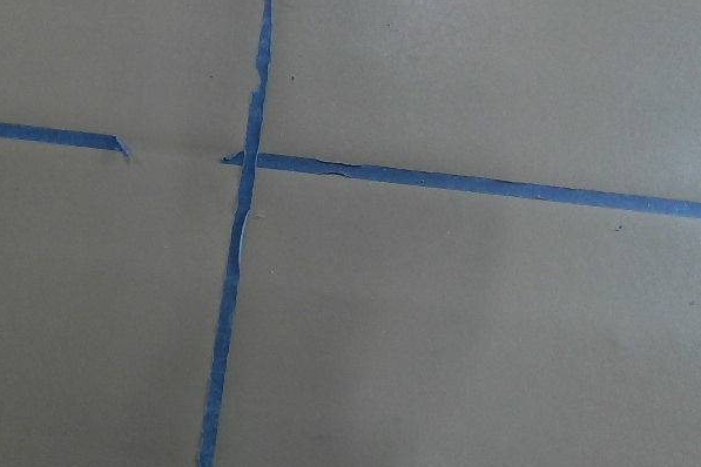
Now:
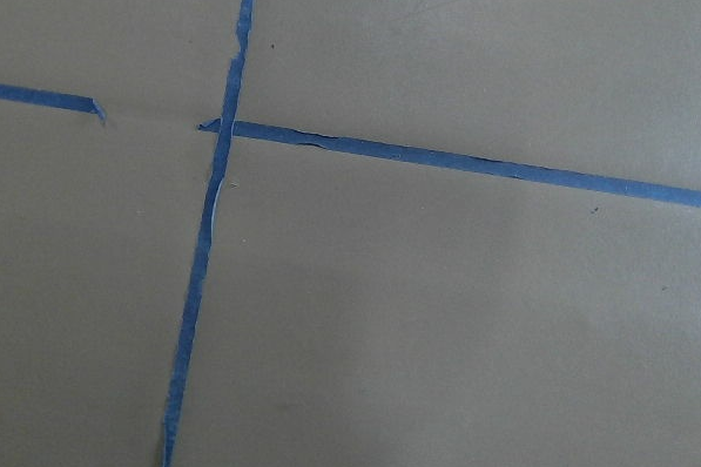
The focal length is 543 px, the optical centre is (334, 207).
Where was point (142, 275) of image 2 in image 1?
[171, 310]
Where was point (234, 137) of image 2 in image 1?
[258, 170]
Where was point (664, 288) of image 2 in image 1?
[691, 302]
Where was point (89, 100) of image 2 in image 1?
[113, 138]
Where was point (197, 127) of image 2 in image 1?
[221, 160]
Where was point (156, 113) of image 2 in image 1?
[180, 148]
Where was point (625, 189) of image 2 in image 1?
[647, 206]
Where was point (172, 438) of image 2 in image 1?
out of view
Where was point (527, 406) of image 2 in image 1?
[562, 427]
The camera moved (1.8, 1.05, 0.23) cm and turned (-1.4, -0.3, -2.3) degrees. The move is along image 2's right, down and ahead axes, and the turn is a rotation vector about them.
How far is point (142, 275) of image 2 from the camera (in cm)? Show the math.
Match in image 1: (171, 310)
Lens distortion: small
With the camera's turn undone = (171, 310) rotated by (1.4, 0.3, 2.3) degrees = (171, 290)
Shift in x = 171 - 142 = 29 px
Pixels from centre = 171 - 334 = -163 px
Depth = (focal length * move right - pixels from centre * move ahead) / shift = (543 * 1.8 - (-163) * 0.23) / 29 = (977.4 - (-37.49)) / 29 = 1014.89 / 29 = 35.0 cm
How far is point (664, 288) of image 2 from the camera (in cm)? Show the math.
Match in image 1: (691, 302)
Lens distortion: small
With the camera's turn undone = (691, 302) rotated by (1.4, 0.3, 2.3) degrees = (690, 303)
Shift in x = 690 - 664 = 26 px
Pixels from centre = 690 - 334 = 356 px
Depth = (focal length * move right - pixels from centre * move ahead) / shift = (543 * 1.8 - 356 * 0.23) / 26 = (977.4 - 81.88) / 26 = 895.52 / 26 = 34.4 cm
